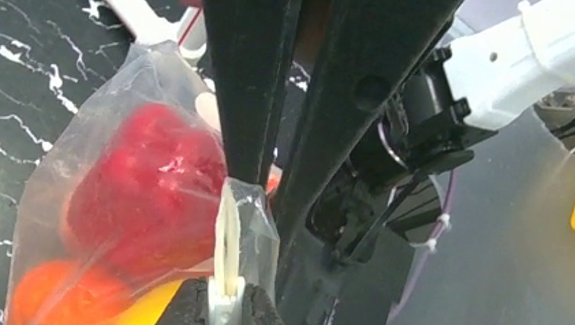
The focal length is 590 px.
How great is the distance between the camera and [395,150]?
521mm

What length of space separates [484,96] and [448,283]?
223 millimetres

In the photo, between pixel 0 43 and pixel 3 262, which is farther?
pixel 0 43

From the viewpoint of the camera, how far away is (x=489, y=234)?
65.0cm

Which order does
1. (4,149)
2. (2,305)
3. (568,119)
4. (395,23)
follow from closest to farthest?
(395,23) < (2,305) < (4,149) < (568,119)

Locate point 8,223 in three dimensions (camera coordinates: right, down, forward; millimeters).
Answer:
(-193, 42, 392)

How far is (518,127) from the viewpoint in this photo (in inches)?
29.72

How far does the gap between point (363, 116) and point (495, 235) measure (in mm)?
562

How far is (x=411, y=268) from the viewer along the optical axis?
0.572 metres

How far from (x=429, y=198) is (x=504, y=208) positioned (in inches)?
4.65

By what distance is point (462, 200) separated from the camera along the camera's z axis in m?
0.648

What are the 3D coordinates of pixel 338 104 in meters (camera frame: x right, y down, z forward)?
(0.011, -0.013, 0.139)

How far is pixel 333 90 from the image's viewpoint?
137mm

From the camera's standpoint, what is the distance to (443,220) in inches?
24.39

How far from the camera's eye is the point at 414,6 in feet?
0.384

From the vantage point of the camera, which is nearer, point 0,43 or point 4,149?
point 4,149

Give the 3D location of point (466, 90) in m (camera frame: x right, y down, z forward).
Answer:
(0.130, -0.051, 0.453)

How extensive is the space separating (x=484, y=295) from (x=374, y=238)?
0.145 meters

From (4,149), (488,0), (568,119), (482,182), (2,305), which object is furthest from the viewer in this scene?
(568,119)

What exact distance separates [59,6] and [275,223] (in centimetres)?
39.8

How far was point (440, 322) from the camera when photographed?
56.4 centimetres

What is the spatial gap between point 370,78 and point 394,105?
369 millimetres

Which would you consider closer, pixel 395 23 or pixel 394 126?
pixel 395 23
